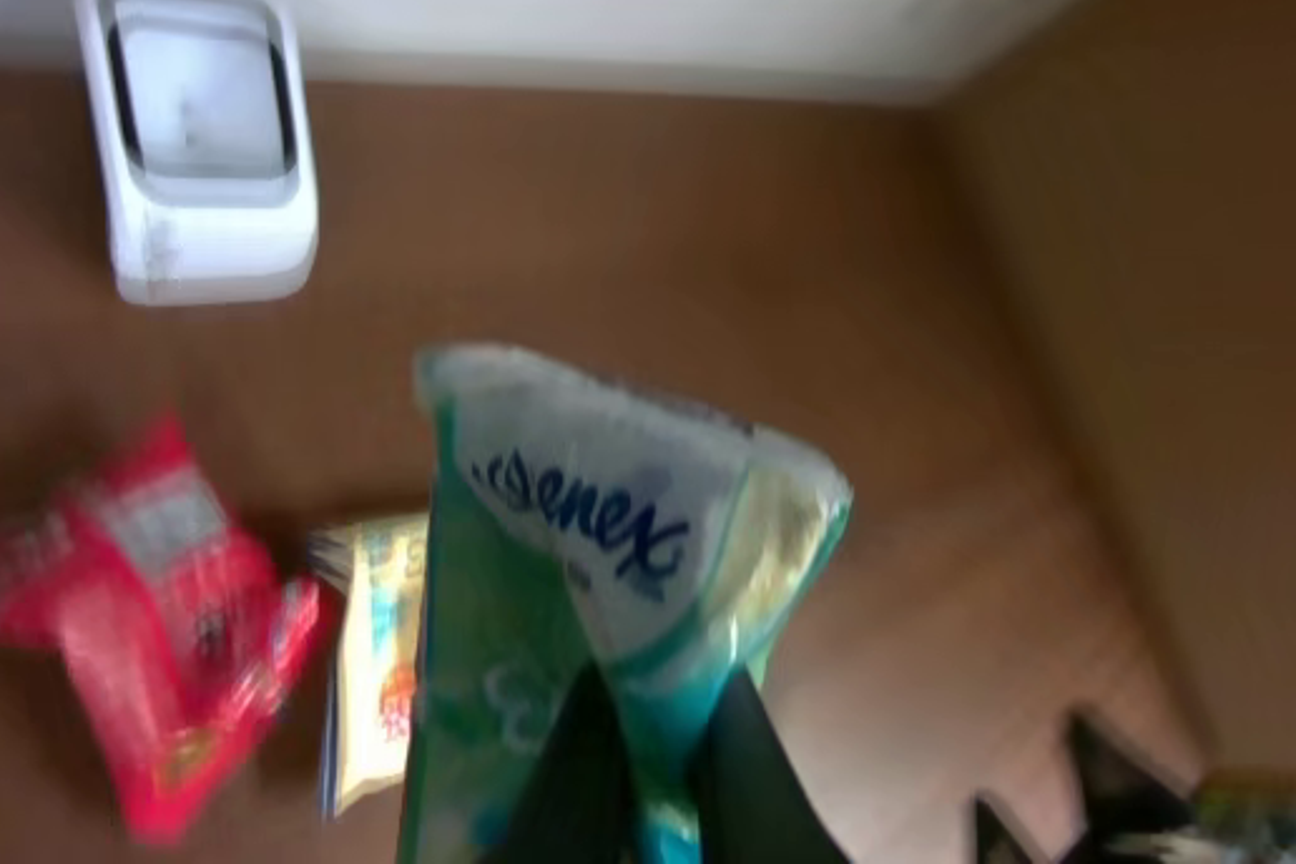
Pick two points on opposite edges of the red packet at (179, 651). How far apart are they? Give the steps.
Actual size ≈ 13.1 cm
Edge pixels: (45, 516), (262, 735)
Apparent size = √((262 - 45)² + (735 - 516)²) = 308 px
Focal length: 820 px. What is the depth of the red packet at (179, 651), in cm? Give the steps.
Distance from the camera = focal length · actual size / apparent size = 820 · 13.1 / 308 = 34.9 cm
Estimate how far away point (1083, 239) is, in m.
0.889
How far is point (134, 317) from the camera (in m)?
0.410
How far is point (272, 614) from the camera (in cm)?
37.3
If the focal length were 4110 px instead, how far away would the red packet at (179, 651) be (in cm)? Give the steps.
Distance from the camera = focal length · actual size / apparent size = 4110 · 13.1 / 308 = 174.8 cm
